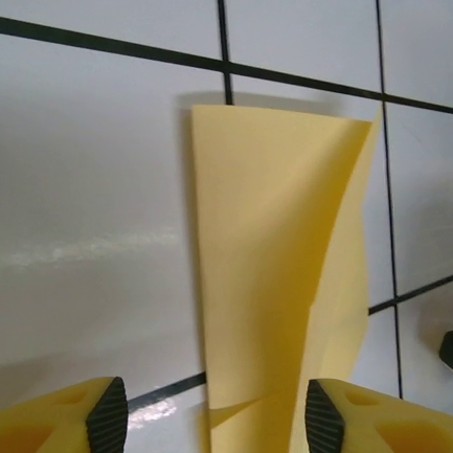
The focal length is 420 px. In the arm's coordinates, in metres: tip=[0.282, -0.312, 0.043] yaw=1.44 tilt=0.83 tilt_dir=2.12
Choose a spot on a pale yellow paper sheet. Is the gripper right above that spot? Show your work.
Pale yellow paper sheet: at (280, 175)
Spot straight below the gripper: (141, 367)
Error right in the picture ≈ 0.056 m
Error up in the picture ≈ 0.062 m
Picture right, in the arm's axes = (cos(yaw), sin(yaw)) = (cos(1.44), sin(1.44)) = (0.130, 0.991)
Picture up, in the arm's axes = (-sin(yaw), cos(yaw)) = (-0.991, 0.130)
Move = error right × picture right + error up × picture up = 0.056 × (0.130, 0.991) + 0.062 × (-0.991, 0.130) = (-0.054, 0.064) m
Goal = tip + move = (0.282, -0.312) + (-0.054, 0.064) = (0.228, -0.248) m
Length of the move = √((-0.054)² + 0.064²) = 0.084 m
Lined up (within 0.02 m)? 0.084 ≥ 0.02, so no
